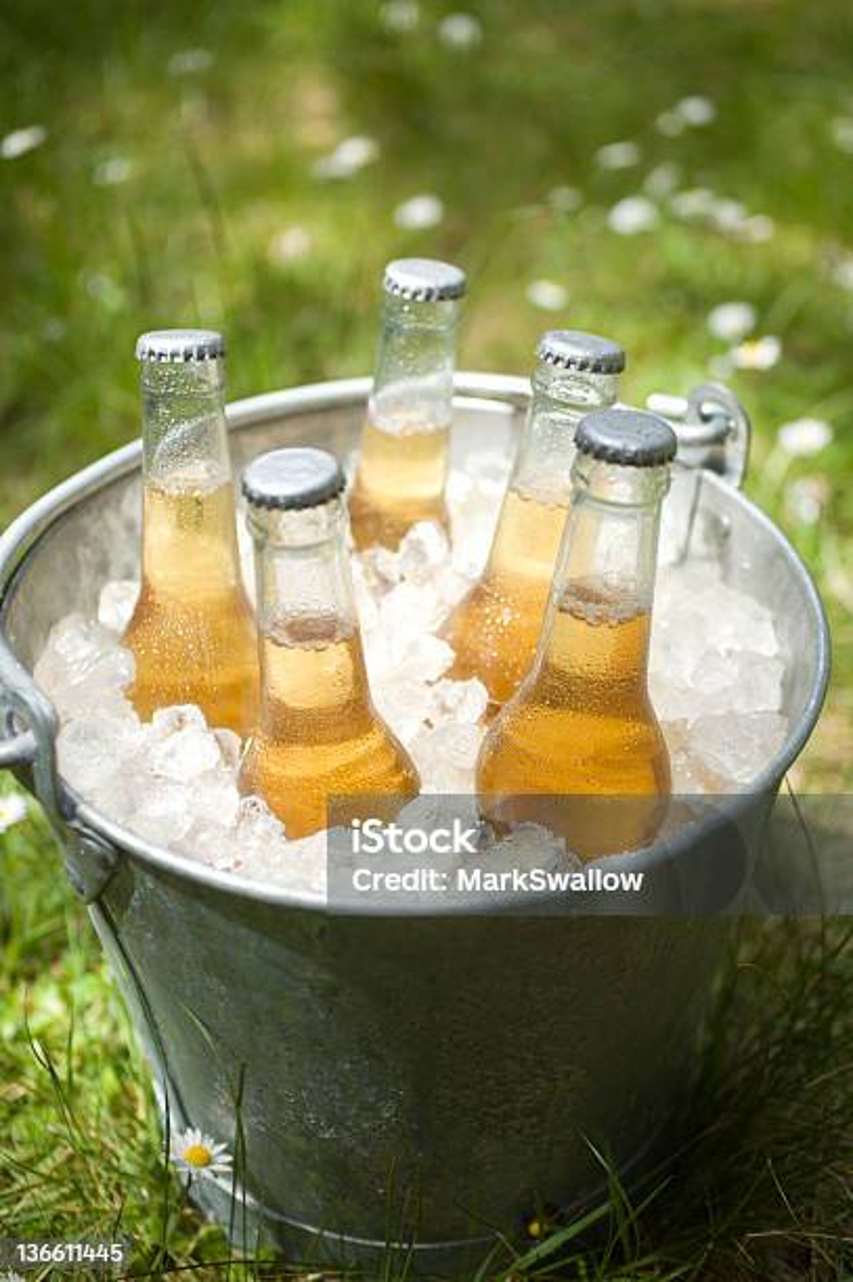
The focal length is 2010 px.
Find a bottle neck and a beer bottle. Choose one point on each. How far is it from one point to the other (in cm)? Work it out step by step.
Bottle neck: at (187, 484), depth ≈ 69.3 cm
Beer bottle: at (592, 656), depth ≈ 65.1 cm
Gap in the image plane ≈ 14.8 cm
Depth gap = 69.3 - 65.1 = 4.2 cm
Distance = sqrt(gap in the image plane^2 + depth gap^2) = sqrt(14.8^2 + 4.2^2) = 15.4 cm
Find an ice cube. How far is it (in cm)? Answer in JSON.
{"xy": [82, 667], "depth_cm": 72.9}
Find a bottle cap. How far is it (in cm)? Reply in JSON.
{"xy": [292, 478], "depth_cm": 60.0}
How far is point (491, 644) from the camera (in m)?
0.743
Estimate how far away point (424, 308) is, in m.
0.748
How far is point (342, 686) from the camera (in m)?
0.652
